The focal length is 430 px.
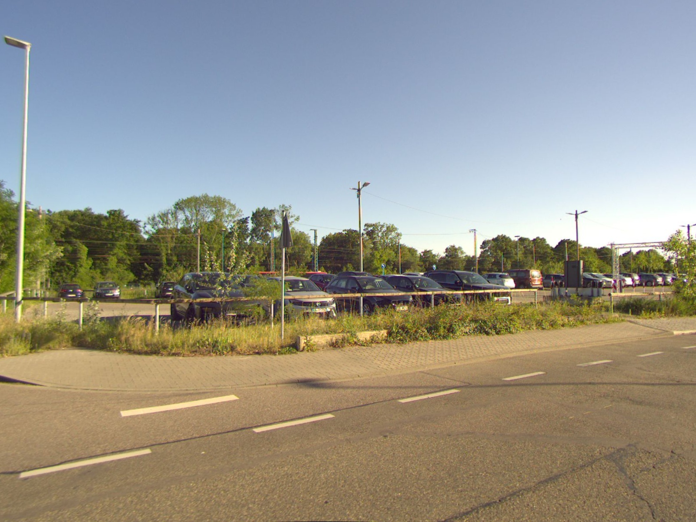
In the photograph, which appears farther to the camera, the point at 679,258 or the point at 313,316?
the point at 679,258

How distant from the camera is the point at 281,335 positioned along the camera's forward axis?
9.25 meters

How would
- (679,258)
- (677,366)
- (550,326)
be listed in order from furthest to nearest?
(679,258) > (550,326) > (677,366)

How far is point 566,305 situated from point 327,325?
928cm

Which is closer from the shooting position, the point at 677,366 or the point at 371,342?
the point at 677,366

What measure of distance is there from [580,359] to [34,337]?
1121 cm

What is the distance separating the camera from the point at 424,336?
33.2 ft

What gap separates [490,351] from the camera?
8.48 metres

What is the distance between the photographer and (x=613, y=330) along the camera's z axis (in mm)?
11544

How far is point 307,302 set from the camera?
510 inches

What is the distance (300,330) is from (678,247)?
1897cm

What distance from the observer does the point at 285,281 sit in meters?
10.3

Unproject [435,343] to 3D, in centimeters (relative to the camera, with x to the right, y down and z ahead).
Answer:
(183, 169, 915)

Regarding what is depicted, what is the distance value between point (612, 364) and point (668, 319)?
986 cm

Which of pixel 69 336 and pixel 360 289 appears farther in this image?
pixel 360 289

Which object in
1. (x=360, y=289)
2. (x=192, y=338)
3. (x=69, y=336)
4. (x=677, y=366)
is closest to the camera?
(x=677, y=366)

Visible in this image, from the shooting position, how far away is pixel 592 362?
7.15 meters

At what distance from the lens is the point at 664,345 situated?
900 cm

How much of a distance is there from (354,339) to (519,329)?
4680 mm

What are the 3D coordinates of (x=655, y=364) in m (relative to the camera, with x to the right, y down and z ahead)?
(4.81, 1.56, 6.97)

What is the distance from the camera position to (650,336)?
1061cm

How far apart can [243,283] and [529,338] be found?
687 cm

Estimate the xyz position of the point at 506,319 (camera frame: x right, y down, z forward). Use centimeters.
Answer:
(435, 155, 1198)
